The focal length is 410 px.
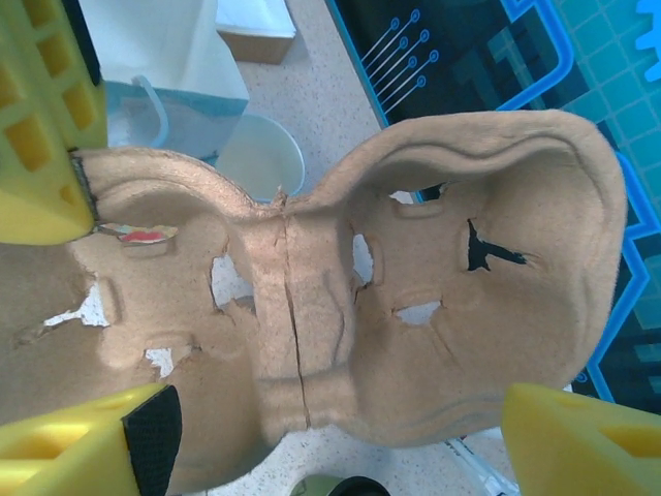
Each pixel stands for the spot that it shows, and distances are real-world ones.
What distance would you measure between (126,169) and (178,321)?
0.238 feet

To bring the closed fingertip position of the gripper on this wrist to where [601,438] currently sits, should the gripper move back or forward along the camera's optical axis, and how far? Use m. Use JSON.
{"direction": "back", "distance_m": 0.030}

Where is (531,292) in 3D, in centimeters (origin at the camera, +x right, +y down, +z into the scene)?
(6.9, 1.4, 13.8)

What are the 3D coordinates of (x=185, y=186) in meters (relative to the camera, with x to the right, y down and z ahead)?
(-0.037, -0.017, 0.102)

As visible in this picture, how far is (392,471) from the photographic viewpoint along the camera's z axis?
0.532 metres

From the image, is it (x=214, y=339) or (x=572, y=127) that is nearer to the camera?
(x=572, y=127)

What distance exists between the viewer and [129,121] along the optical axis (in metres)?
0.239

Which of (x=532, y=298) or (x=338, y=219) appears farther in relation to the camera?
(x=532, y=298)

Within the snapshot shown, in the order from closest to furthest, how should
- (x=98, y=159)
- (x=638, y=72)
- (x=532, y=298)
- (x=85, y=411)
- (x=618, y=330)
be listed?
(x=85, y=411)
(x=98, y=159)
(x=532, y=298)
(x=638, y=72)
(x=618, y=330)

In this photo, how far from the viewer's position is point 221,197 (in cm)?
10.1

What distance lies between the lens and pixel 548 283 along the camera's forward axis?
13.1cm

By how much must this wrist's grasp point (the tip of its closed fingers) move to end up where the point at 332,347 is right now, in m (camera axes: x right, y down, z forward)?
(-0.001, -0.008, 0.020)

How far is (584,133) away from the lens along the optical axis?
0.349ft

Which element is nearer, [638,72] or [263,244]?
[263,244]

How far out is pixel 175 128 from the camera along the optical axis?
0.842 ft

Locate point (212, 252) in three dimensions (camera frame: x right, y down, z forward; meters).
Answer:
(-0.043, 0.000, 0.146)

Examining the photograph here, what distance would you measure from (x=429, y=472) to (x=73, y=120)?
0.605 metres

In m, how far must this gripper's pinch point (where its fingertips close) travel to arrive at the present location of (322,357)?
0.021

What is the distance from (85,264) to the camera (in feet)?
0.479

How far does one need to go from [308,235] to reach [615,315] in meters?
0.584

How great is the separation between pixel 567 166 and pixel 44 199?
13.3 cm

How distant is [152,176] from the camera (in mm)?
101

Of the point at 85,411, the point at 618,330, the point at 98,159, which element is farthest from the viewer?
the point at 618,330

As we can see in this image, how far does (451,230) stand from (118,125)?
20.7 cm

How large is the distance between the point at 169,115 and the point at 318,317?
0.191m

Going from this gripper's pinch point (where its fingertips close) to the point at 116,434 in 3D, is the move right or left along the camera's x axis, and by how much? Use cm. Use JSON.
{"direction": "left", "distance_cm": 3.8}

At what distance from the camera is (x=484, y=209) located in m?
0.150
